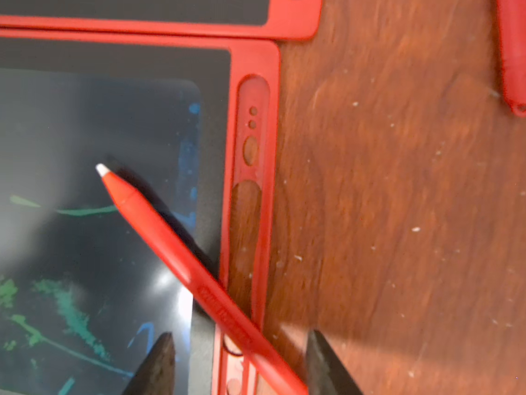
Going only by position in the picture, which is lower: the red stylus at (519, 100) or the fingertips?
The fingertips
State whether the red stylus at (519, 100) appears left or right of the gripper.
Right
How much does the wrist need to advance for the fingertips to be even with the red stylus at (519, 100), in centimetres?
Approx. 2.3 cm
